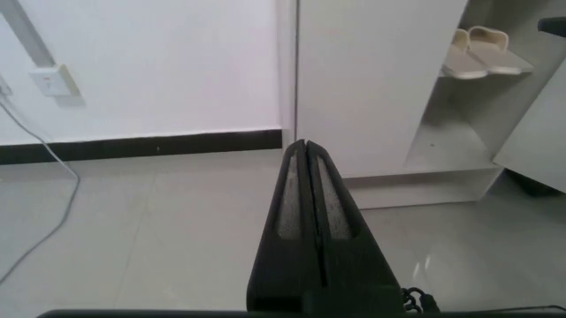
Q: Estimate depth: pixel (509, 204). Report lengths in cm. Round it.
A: 83 cm
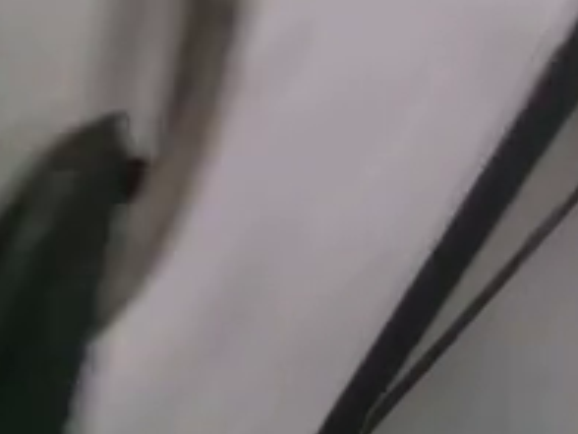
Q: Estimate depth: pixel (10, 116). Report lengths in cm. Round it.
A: 15 cm
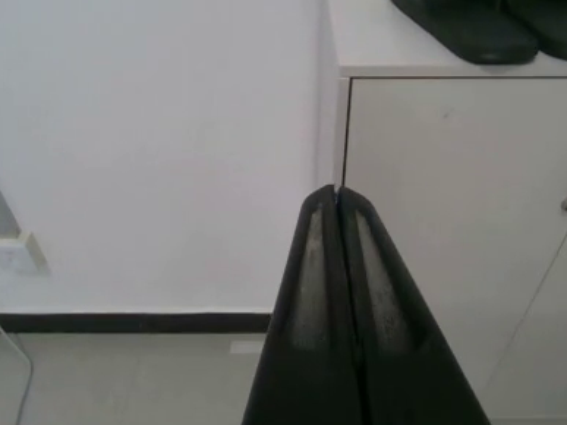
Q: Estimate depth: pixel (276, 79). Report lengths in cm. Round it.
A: 74 cm
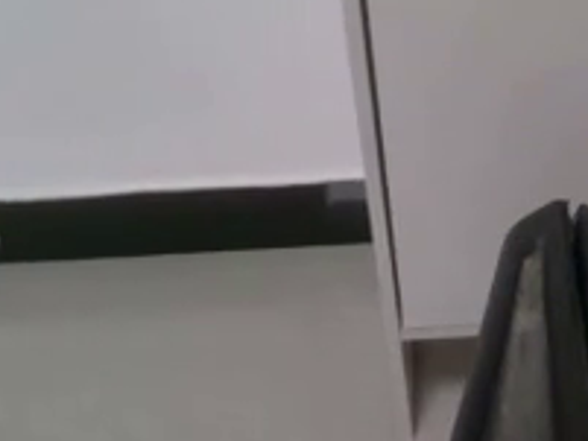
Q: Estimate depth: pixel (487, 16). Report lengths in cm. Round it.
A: 54 cm
